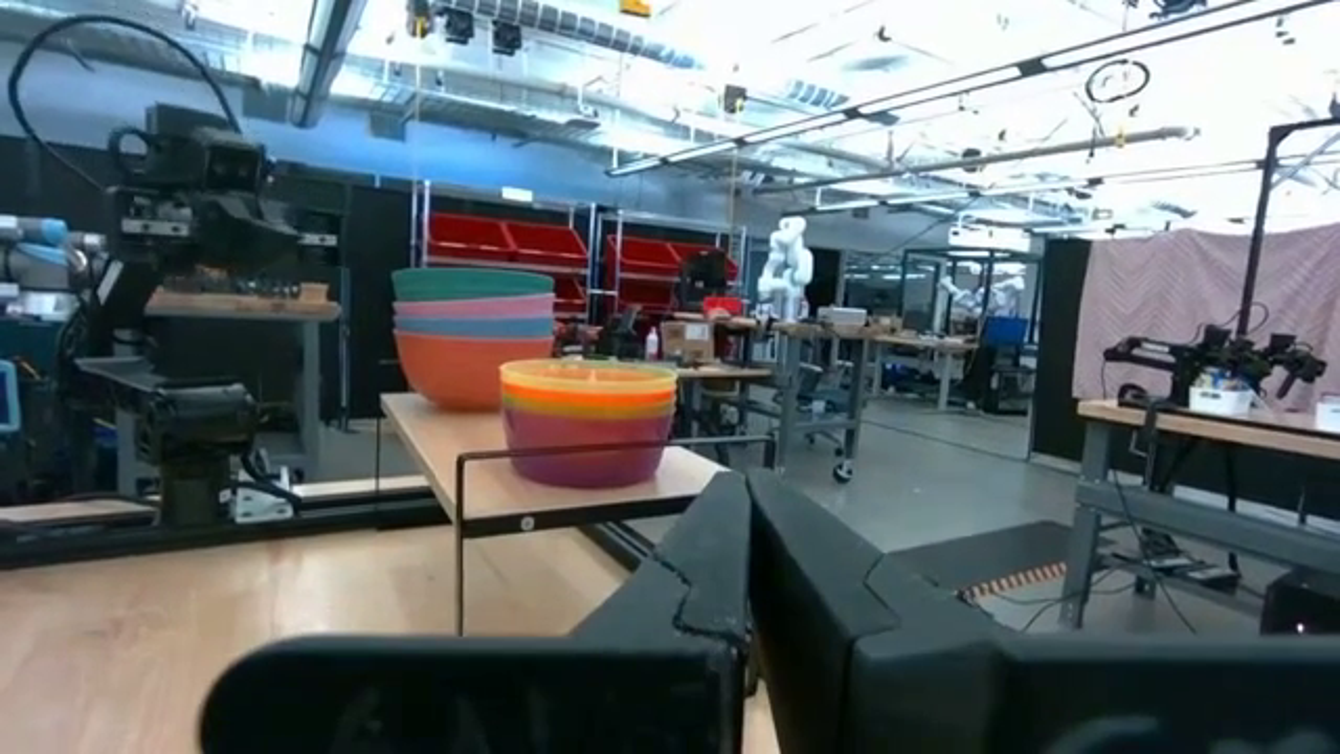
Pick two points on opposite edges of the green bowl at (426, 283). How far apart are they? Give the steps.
Physical size ≈ 13.8 cm
Edges: (394, 284), (553, 284)
Apparent size = 553 - 394 = 159 px
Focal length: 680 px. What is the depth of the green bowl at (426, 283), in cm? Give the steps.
Distance from the camera = focal length × physical size / apparent size = 680 × 13.8 / 159 = 59.0 cm
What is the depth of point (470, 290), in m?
0.569
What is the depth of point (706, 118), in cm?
531.3
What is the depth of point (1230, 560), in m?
2.344
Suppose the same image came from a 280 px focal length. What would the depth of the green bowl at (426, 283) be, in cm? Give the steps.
Distance from the camera = focal length × physical size / apparent size = 280 × 13.8 / 159 = 24.3 cm
